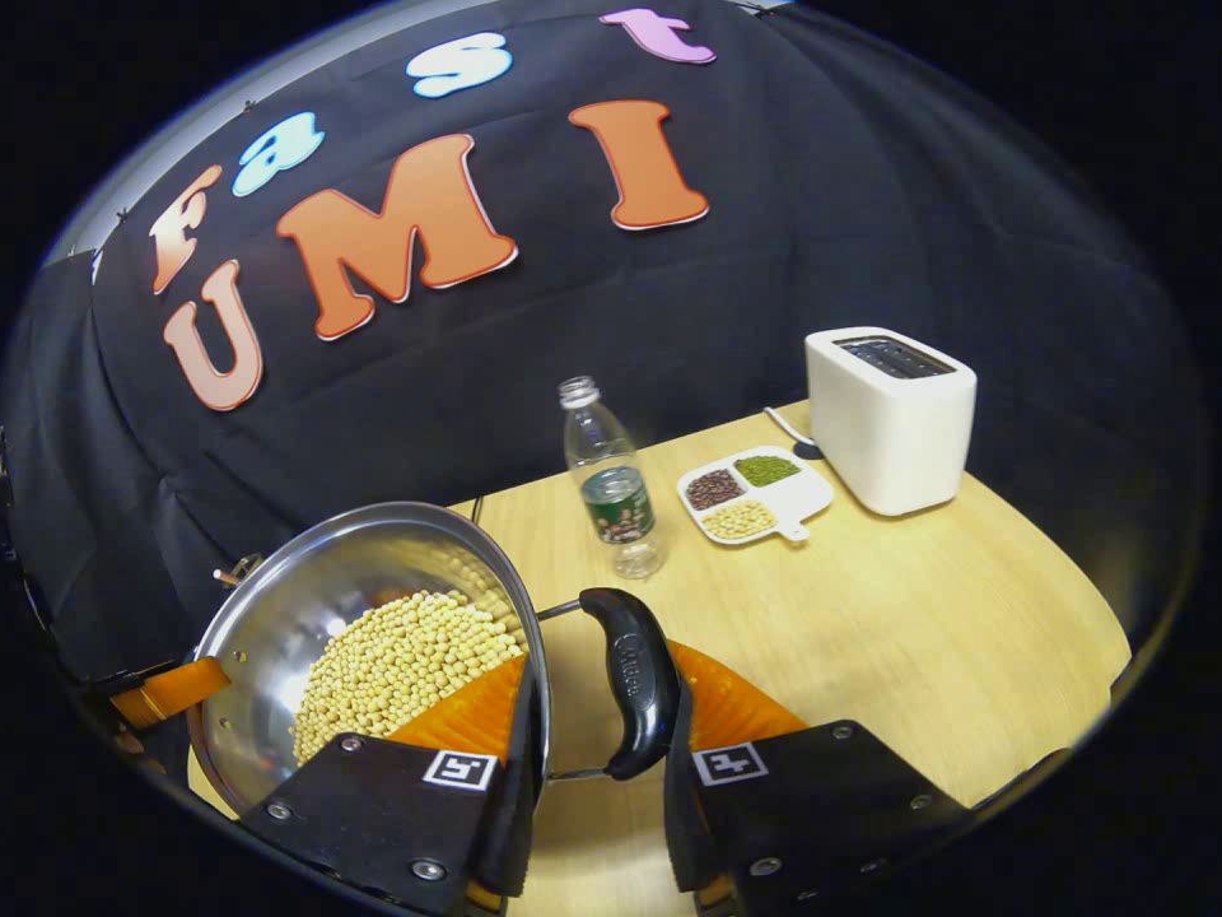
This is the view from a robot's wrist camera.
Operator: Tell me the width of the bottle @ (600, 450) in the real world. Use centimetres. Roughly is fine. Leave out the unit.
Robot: 6
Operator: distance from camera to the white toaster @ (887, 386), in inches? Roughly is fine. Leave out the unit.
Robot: 11
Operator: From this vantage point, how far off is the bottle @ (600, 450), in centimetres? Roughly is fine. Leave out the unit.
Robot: 34
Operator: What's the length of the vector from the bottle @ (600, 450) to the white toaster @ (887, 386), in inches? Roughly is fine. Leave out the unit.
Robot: 11
